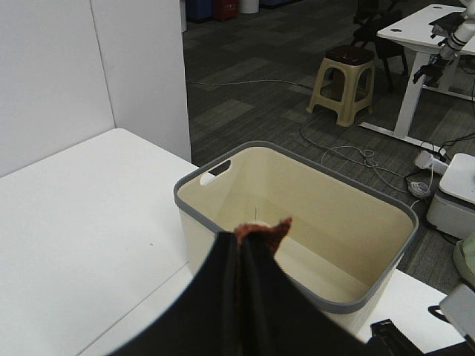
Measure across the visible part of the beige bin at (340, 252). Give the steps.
Actual size ≈ 36.8 cm
Opposite edges: (176, 183), (388, 277)
Size in the image = √((388 - 176)² + (277 - 183)²) = 232 px
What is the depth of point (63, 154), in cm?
110.6
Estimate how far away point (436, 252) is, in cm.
183.7
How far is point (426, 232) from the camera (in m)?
1.95
